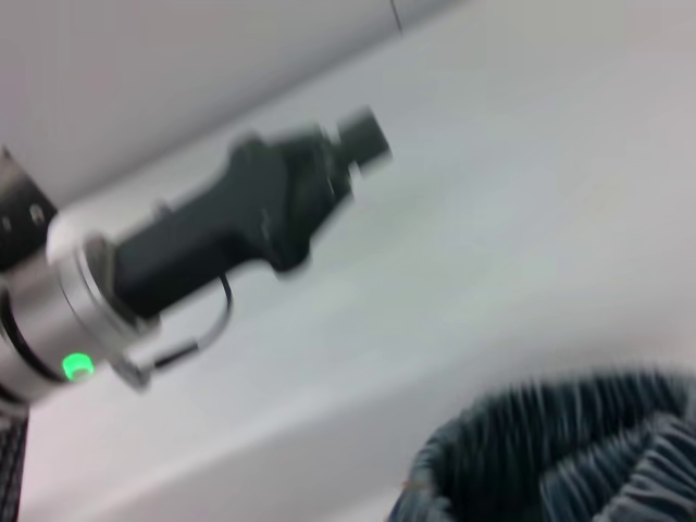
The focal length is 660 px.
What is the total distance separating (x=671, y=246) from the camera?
34.4cm

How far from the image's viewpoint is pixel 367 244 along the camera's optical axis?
0.44m

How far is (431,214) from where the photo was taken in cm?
43.4

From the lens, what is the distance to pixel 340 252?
44.1 centimetres

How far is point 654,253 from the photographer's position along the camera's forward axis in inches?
13.64

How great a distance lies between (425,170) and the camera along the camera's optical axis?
46.8 centimetres

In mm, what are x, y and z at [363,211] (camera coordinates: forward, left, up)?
(462, -6, 36)

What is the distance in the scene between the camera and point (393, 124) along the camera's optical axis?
52.9 centimetres

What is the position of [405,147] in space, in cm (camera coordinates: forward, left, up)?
(50.0, -3.8, 8.8)

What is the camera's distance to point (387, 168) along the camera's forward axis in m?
0.49

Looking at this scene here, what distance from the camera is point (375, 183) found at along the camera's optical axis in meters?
0.48
